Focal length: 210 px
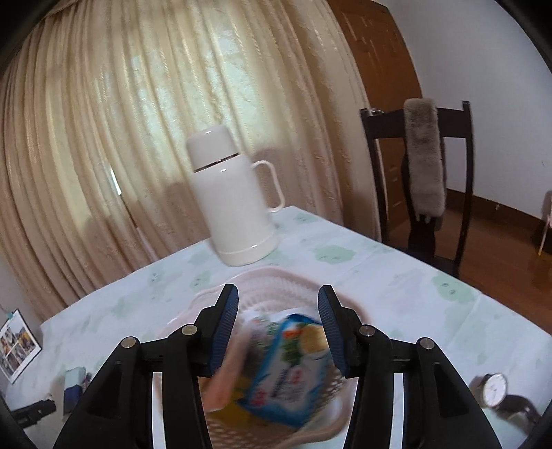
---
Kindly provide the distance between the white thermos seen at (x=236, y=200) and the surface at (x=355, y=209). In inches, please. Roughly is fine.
38 inches

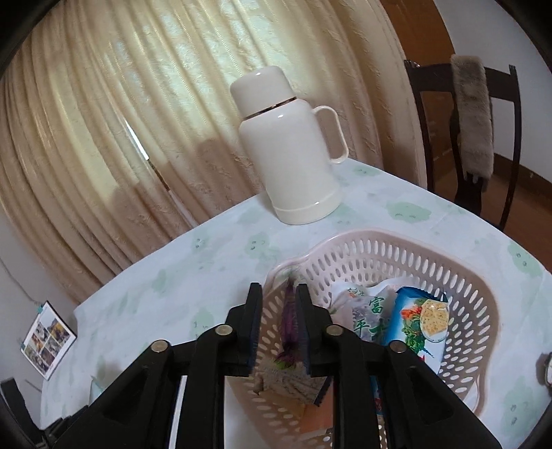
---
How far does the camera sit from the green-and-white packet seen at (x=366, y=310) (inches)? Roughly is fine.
6 inches

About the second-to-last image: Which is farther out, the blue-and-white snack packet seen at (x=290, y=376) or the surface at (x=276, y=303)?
the surface at (x=276, y=303)

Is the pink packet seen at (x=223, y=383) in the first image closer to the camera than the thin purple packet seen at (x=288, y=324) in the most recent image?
yep

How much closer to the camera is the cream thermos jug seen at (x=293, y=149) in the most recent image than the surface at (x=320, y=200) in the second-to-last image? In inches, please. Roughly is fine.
33 inches

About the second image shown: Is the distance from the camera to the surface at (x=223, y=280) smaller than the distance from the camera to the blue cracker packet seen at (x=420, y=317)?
nope

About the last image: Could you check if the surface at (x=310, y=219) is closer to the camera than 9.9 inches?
nope

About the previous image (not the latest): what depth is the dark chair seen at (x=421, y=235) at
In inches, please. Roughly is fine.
25 inches

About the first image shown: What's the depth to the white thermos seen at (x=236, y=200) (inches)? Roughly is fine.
13 inches

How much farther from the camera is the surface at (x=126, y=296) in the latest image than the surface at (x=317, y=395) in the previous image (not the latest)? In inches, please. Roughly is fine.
11 inches

